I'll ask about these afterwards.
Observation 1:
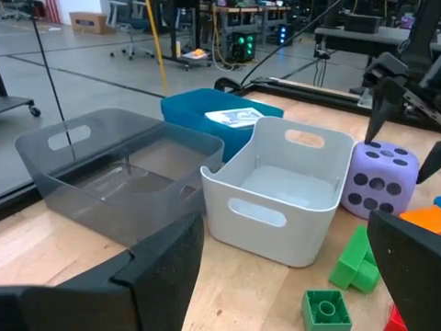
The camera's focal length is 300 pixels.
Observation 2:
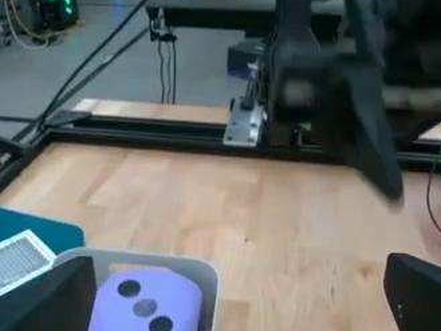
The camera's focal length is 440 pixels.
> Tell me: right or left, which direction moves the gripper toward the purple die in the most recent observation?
left
